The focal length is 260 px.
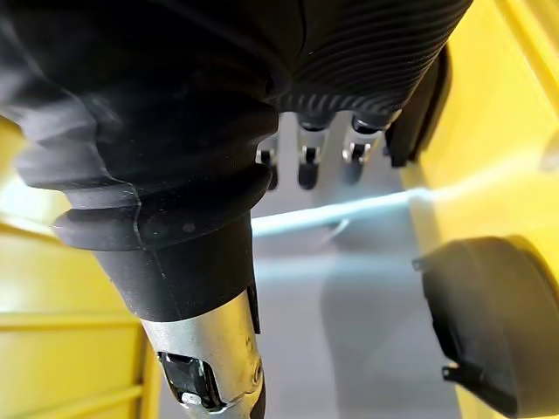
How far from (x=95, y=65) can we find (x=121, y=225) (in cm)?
3.3

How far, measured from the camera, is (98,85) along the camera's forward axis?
45 mm

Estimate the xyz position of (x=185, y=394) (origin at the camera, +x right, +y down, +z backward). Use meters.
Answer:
(-0.032, 0.064, -0.096)

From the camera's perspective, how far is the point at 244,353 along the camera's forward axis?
0.101 m

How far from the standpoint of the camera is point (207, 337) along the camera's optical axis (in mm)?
90

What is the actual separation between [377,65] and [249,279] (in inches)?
3.16

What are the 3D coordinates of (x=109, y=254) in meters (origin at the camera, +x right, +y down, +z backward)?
(-0.041, 0.009, -0.066)

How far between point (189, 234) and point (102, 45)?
0.130ft

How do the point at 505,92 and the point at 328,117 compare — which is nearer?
the point at 328,117

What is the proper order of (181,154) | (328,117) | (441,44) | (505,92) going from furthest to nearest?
(505,92)
(328,117)
(441,44)
(181,154)

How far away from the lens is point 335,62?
74 mm

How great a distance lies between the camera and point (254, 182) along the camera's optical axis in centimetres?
7.4

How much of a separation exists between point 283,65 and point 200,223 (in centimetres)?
4.4

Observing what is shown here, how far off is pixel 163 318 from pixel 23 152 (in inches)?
2.26

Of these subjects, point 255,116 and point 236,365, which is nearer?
point 255,116

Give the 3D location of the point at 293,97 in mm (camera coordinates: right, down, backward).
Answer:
(7, -39, -85)

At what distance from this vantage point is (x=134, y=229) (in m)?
0.061

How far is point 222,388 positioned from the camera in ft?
0.325

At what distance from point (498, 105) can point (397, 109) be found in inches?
6.60

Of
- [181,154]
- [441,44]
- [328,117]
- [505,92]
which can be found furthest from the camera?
[505,92]

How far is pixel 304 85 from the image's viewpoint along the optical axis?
3.16 inches

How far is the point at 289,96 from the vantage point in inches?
3.29
